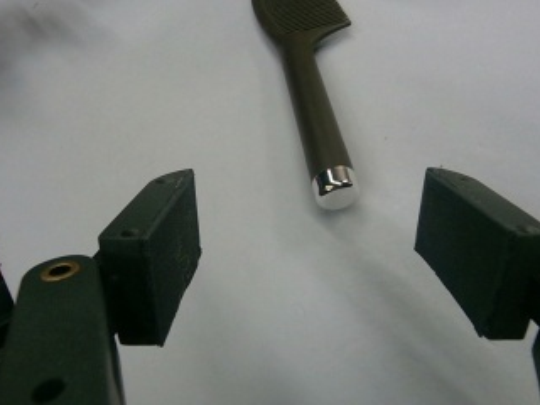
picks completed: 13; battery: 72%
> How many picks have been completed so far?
So far, 13 picks have been completed.
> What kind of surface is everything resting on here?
It looks like a plain, pale surface, white or light grey.
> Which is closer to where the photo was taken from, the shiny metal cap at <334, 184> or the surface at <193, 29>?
The shiny metal cap at <334, 184>.
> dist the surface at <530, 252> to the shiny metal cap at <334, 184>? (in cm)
Roughly 8.4 cm.
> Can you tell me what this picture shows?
A dark olive-brown utensil with a shiny silver end lies on a pale surface, with the two dark jaws of a gripper open in front of it.
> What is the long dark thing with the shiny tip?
A utensil with an olive-brown handle, possibly a spatula
